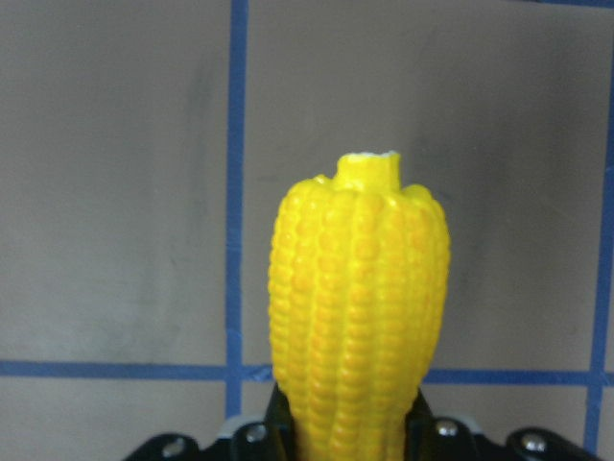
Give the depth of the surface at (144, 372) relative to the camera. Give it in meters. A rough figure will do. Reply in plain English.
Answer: The surface at (144, 372) has a depth from the camera of 0.27m.
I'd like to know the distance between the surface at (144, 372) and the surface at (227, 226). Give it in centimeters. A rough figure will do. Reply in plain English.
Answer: The 3D distance between the surface at (144, 372) and the surface at (227, 226) comes to 10cm.
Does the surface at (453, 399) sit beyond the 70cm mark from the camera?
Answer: nope
